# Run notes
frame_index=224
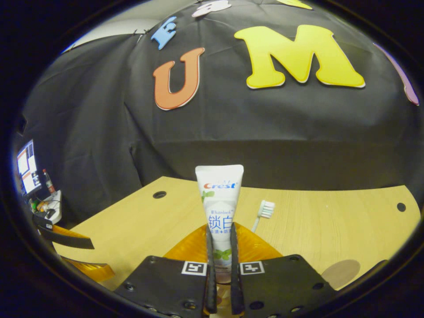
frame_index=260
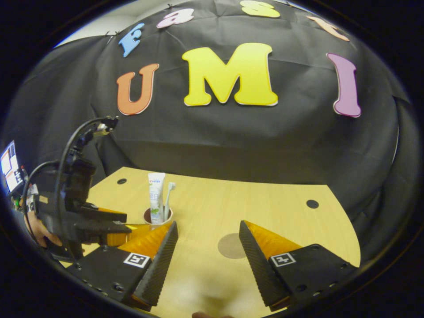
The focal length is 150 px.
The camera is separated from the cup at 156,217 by 31.4 centimeters.
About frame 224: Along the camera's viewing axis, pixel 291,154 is 36.5 centimeters out.
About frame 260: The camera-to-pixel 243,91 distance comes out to 45.3 centimeters.
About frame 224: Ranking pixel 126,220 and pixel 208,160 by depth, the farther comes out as pixel 208,160.
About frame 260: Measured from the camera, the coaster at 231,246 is 31.6 centimeters away.
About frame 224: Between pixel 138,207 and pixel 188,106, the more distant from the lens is pixel 188,106.
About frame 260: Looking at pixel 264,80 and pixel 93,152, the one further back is pixel 93,152.
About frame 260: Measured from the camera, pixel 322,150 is 42.6 centimeters away.
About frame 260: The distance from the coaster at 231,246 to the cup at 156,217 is 21.9 centimeters.
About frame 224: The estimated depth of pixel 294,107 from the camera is 31.8 centimeters.
